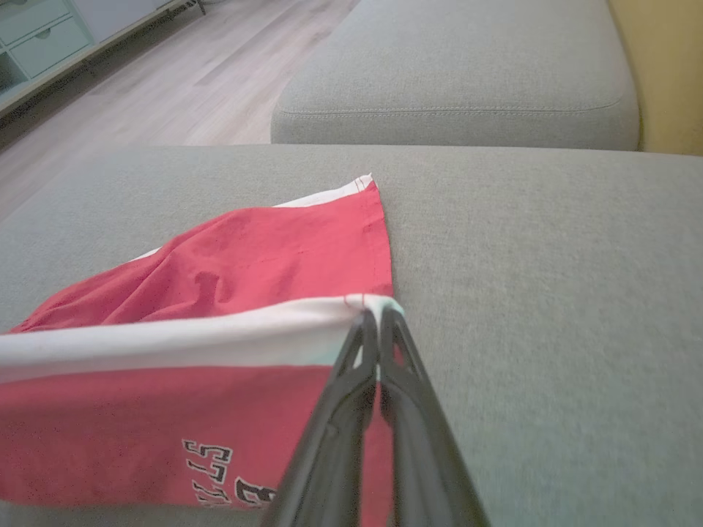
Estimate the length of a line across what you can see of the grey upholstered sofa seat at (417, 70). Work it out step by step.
Real size ≈ 50.3 cm
Endpoints: (302, 68), (630, 75)
Size in pixels = √((630 - 302)² + (75 - 68)²) = 328 px
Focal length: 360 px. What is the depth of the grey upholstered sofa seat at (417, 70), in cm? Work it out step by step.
Depth = focal length · real size / size in pixels = 360 · 50.3 / 328 = 55.2 cm
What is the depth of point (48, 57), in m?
1.698
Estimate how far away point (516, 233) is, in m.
0.266
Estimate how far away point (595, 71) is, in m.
0.479
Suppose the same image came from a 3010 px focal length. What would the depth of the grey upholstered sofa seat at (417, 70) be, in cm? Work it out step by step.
Depth = focal length · real size / size in pixels = 3010 · 50.3 / 328 = 461.6 cm
